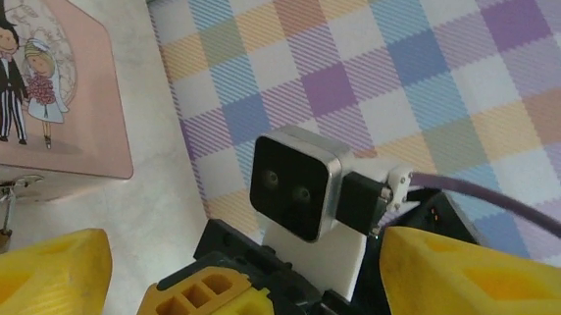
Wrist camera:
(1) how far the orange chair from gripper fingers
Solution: No orange chair in this image.
